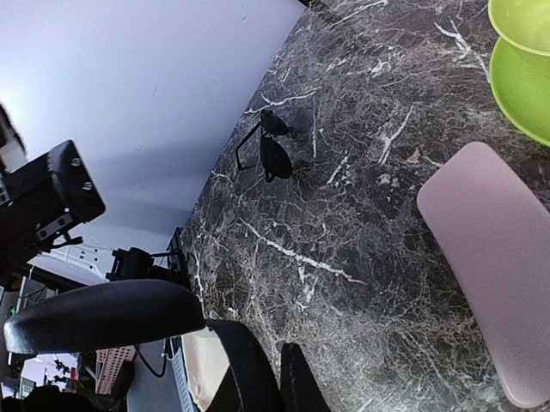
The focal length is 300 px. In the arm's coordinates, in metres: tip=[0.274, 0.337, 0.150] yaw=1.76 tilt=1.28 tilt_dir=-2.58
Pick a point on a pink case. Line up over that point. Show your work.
Pink case: pixel (487, 222)
Where the gripper would land: (429, 359)
Error right in the image ≈ 0.071 m
Error up in the image ≈ 0.063 m
Image right, in the arm's axes = (cos(yaw), sin(yaw)) = (cos(1.76), sin(1.76)) = (-0.188, 0.982)
Image up, in the arm's axes = (-sin(yaw), cos(yaw)) = (-0.982, -0.188)
Move = error right × image right + error up × image up = 0.071 × (-0.188, 0.982) + 0.063 × (-0.982, -0.188) = (-0.075, 0.058) m
New position = tip + move = (0.274, 0.337) + (-0.075, 0.058) = (0.199, 0.395) m
Distance to move = √((-0.075)² + 0.058²) = 0.095 m
Lined up already (within 0.02 m)? 0.095 ≥ 0.02, so no
